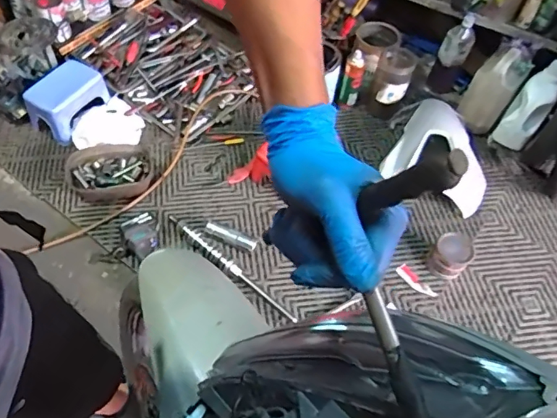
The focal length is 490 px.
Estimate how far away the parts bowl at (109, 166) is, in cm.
160.0
